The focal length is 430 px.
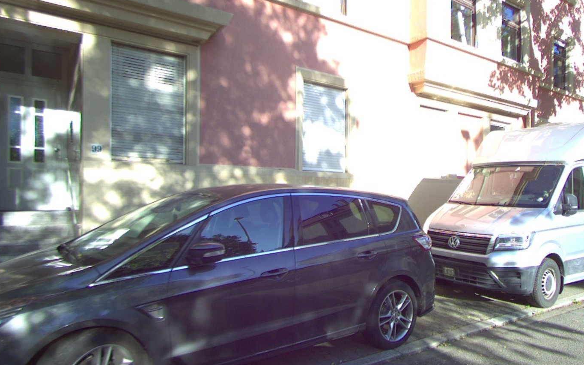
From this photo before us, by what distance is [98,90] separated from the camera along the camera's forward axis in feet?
21.4

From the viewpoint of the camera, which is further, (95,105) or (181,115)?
(181,115)

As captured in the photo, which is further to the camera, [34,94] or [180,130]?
[34,94]

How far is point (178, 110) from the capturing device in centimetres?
725

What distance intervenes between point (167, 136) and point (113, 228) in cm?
364

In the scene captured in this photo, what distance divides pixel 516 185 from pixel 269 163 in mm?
4657

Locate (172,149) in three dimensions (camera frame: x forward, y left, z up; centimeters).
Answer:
(719, 195, 51)

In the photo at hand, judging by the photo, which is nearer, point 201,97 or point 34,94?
point 201,97

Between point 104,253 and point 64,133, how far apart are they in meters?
5.84

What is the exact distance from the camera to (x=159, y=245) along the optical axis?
10.0 feet

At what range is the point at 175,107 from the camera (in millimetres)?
7224

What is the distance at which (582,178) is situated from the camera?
667 cm

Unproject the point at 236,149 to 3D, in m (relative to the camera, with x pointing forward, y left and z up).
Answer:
(7.66, 0.98, 0.56)

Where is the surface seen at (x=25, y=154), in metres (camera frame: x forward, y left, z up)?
(7.80, 4.61, 0.47)

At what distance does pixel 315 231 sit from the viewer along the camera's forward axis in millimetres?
3804

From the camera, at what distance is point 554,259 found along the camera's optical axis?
583 cm

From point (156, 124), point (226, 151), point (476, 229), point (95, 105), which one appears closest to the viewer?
point (476, 229)

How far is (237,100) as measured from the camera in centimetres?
765

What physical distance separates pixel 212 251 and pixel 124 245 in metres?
1.85

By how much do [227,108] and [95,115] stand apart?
2.07m

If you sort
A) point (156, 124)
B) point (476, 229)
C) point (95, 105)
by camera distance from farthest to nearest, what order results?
point (156, 124), point (95, 105), point (476, 229)

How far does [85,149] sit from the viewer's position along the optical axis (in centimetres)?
641

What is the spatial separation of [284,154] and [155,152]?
2.34 metres
